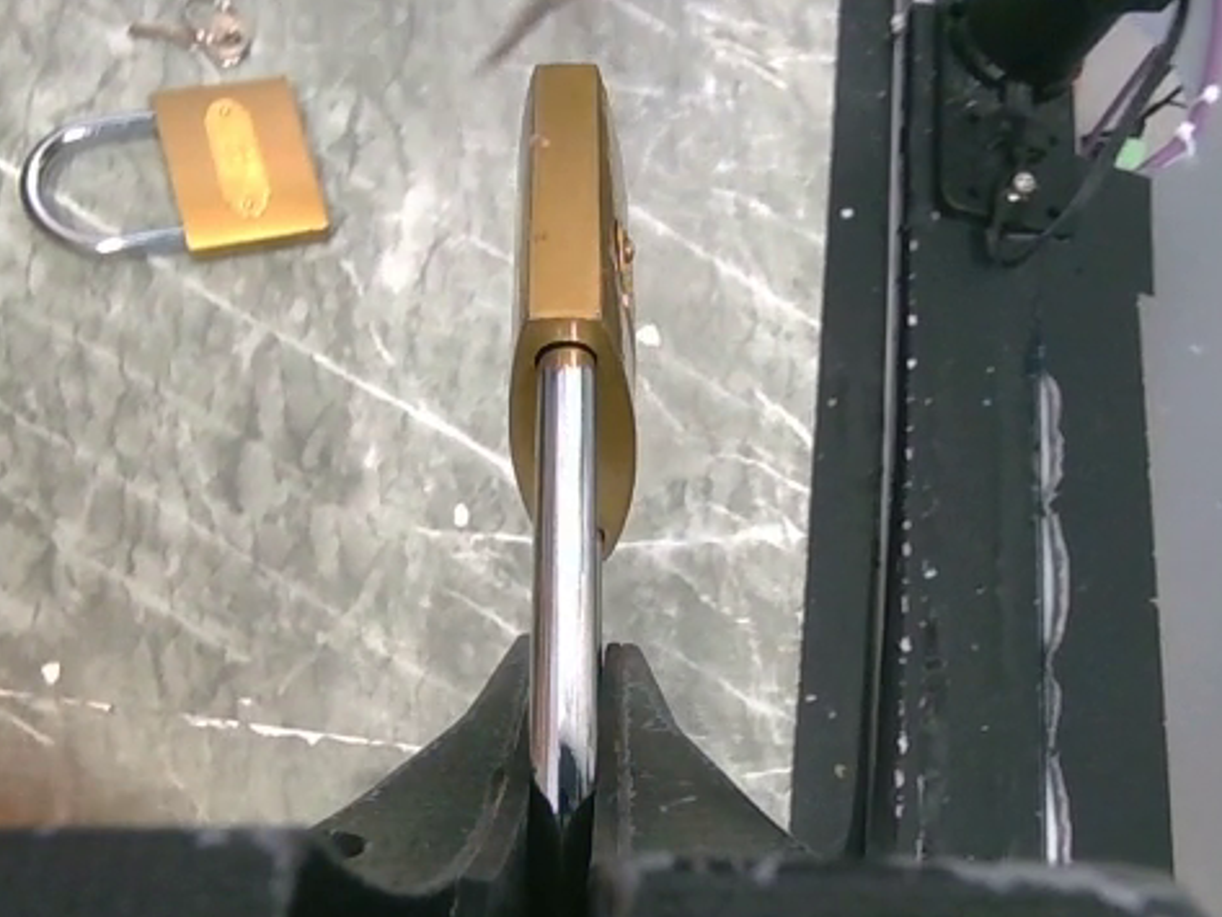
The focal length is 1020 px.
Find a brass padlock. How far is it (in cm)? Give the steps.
Pixel: (238, 164)
Edges: (21, 196), (310, 156)
Apparent size = √((310 - 21)² + (196 - 156)²) = 292 px
Actual size ≈ 10.1 cm
Depth = focal length · actual size / apparent size = 1020 · 10.1 / 292 = 35.3 cm
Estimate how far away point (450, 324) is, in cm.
38.6
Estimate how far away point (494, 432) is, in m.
0.379
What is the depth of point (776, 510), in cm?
39.7
